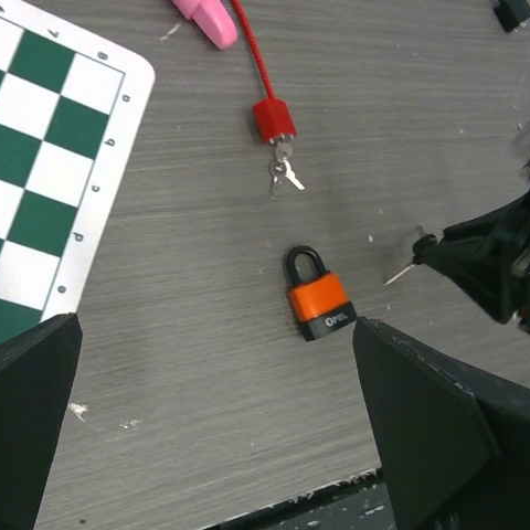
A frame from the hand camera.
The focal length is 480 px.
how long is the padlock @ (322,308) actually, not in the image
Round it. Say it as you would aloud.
Seven centimetres
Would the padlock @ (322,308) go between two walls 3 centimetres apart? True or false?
False
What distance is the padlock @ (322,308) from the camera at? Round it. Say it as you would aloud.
Thirty-seven centimetres
